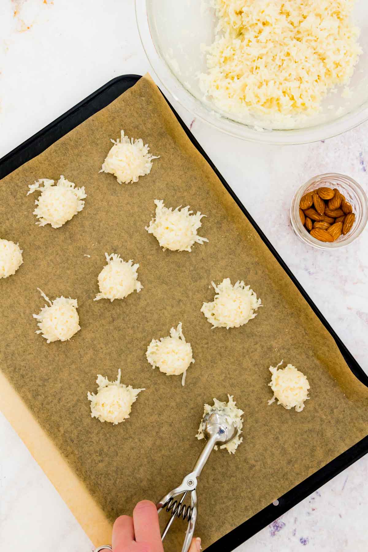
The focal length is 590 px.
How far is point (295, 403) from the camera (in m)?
0.55
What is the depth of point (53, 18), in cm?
58.5
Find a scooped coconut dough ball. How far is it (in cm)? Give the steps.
Position in the image: (171, 353)
Endpoints: (170, 330), (183, 385)
Size in pixels = sqrt((183 - 170)^2 + (385 - 330)^2) = 57 px
Physical size: about 5.2 cm
Depth = focal length * physical size / size in pixels = 590 * 5.2 / 57 = 53.8 cm
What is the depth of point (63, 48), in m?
0.59
